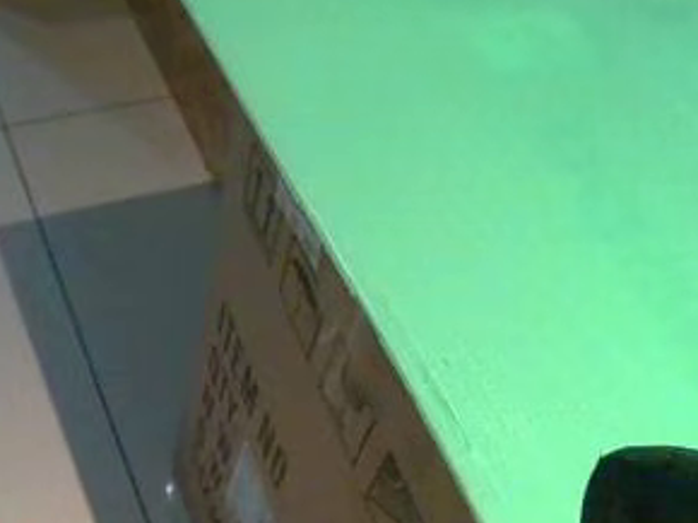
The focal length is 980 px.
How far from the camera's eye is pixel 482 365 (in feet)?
0.90

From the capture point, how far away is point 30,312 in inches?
34.51

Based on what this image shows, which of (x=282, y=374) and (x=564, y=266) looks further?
(x=282, y=374)

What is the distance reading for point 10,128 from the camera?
0.98 m

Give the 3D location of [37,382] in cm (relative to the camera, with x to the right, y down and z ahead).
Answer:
(-27.9, 10.8, 84.2)

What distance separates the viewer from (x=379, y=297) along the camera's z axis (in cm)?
28.3

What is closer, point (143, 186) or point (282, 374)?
point (282, 374)

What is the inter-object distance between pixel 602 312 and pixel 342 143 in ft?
0.31

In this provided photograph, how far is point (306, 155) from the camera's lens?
311 millimetres

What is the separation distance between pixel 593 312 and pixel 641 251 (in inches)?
1.26

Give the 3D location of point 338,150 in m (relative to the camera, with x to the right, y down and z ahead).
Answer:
(-0.004, -0.034, 0.315)

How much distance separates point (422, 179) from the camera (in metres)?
0.32

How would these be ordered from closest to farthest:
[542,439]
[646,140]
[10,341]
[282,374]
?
[542,439], [646,140], [282,374], [10,341]

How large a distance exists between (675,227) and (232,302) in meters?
0.28

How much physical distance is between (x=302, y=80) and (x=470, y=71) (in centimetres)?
6.0

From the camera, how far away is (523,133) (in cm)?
33.8

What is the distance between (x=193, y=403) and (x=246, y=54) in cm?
42.4

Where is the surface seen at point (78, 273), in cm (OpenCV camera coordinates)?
(-25.9, 1.2, 91.3)

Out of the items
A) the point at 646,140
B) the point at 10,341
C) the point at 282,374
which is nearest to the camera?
the point at 646,140

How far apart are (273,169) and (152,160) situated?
72.7cm

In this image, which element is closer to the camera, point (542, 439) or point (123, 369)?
point (542, 439)

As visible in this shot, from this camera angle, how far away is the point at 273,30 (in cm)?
34.3

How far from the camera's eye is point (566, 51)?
371mm
